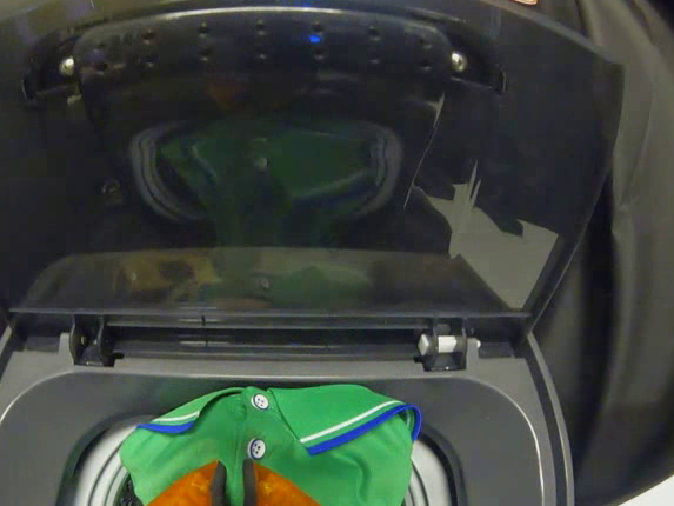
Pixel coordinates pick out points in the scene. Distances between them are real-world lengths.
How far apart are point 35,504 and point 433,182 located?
319 mm

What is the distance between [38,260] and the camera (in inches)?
6.82

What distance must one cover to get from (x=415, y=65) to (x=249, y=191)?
9.6 centimetres

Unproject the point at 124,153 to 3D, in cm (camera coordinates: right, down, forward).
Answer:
(-8.8, -5.3, 14.4)

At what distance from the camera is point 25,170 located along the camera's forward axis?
13.8 centimetres

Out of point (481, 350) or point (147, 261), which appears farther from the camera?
point (481, 350)

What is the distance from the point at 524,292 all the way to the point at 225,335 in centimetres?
19.5

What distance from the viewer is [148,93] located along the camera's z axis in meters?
0.13

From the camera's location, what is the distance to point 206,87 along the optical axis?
131 millimetres

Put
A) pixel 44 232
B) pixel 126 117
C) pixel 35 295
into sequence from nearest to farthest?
pixel 126 117 → pixel 44 232 → pixel 35 295

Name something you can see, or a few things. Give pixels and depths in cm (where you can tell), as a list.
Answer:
- dark translucent lid (518, 228): 20.0 cm
- drum (85, 499): 16.7 cm
- top-loading washing machine (12, 487): 12.7 cm
- green polo shirt (341, 470)

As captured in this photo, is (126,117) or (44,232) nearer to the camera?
(126,117)

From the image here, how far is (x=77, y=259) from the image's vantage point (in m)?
0.18

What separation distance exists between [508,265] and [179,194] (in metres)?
0.18

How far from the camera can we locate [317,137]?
0.15m

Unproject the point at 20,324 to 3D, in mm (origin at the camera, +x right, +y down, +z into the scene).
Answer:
(-218, 49, 198)

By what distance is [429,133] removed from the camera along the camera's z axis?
0.16 m

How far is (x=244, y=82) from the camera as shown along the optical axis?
13.2 cm
